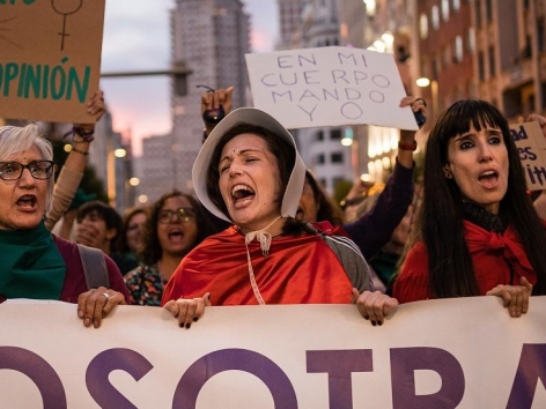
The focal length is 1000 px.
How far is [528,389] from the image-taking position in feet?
10.7

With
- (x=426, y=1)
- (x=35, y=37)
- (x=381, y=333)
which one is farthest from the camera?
(x=426, y=1)

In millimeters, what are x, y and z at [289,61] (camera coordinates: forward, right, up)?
(5696, 96, 816)

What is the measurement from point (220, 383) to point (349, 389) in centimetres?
43

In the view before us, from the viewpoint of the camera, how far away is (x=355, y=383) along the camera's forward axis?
3.33m

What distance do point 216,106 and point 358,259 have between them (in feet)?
5.45

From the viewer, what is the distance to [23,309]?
134 inches

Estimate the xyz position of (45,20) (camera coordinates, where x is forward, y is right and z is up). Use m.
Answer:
(4.97, -1.14, 0.92)

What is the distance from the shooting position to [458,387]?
328cm

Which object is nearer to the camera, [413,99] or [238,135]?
[238,135]

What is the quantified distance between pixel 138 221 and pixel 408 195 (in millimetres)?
3187

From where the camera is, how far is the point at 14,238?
11.9 ft

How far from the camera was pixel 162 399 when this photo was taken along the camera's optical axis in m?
3.34

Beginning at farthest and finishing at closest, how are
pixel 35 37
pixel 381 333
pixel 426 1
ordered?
pixel 426 1 → pixel 35 37 → pixel 381 333

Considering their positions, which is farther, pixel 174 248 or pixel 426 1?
pixel 426 1

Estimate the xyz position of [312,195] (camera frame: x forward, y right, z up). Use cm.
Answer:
(591, 24, 5)

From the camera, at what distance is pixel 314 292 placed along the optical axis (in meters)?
3.48

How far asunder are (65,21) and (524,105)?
37.3 m

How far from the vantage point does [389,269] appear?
666 centimetres

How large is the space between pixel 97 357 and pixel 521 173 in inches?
67.0

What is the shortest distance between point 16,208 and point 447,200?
5.22 feet

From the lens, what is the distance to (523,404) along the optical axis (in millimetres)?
3259
